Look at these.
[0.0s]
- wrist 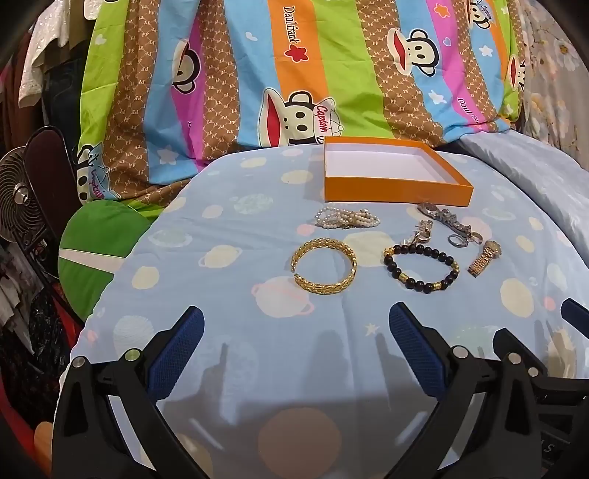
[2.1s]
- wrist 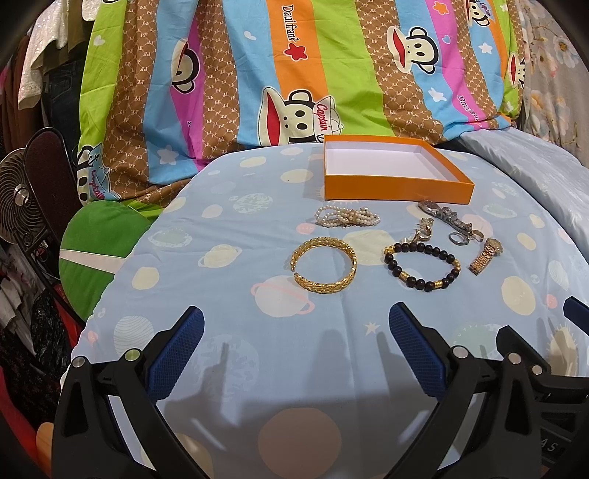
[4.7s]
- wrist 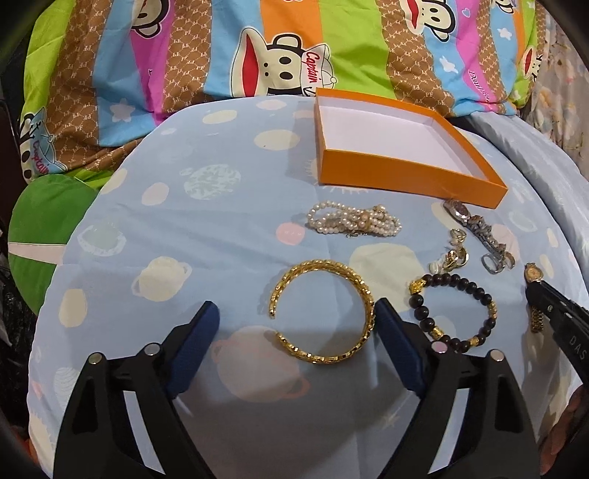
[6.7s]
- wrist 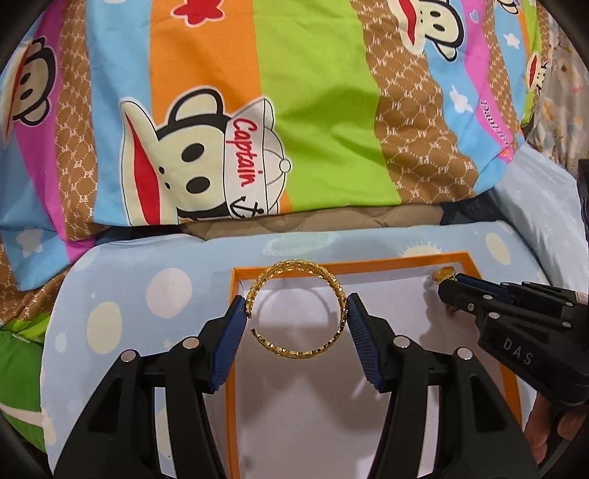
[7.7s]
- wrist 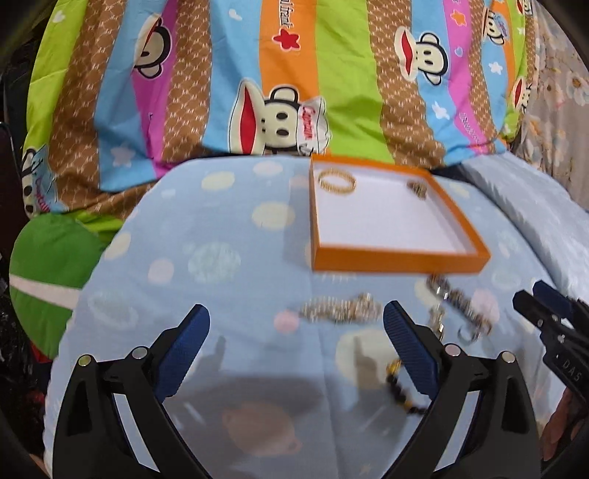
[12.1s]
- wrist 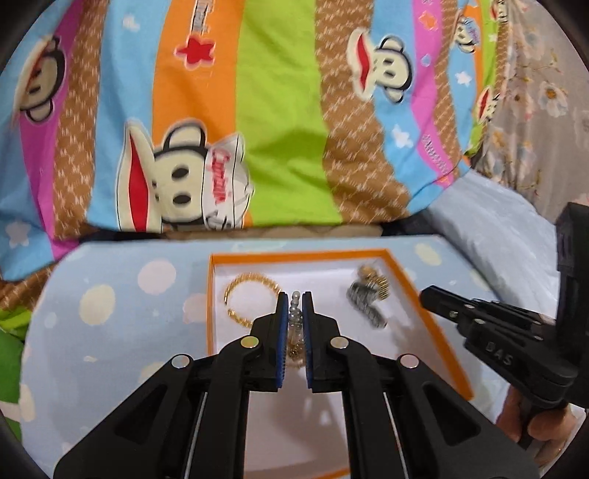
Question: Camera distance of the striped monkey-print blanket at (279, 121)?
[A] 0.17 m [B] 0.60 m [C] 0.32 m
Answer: C

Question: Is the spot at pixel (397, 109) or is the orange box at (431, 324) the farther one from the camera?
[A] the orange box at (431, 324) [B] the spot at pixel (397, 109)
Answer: B

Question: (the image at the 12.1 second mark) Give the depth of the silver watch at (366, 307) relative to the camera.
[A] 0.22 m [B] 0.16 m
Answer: A

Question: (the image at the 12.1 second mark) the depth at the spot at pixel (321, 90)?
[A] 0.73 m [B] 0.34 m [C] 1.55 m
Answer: B

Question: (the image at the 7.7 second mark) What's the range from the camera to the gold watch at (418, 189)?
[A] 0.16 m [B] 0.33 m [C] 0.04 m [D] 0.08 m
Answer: B

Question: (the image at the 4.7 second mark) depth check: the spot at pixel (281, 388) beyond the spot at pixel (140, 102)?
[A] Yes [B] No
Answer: B

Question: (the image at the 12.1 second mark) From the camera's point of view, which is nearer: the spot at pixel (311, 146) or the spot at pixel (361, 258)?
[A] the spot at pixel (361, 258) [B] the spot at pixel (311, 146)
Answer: A

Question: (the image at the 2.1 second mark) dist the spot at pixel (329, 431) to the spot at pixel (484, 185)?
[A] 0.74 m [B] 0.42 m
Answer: B

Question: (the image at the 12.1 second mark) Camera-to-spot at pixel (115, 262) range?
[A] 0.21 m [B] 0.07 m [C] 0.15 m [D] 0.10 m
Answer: A

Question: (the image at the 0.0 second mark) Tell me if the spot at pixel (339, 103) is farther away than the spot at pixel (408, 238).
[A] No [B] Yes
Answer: B

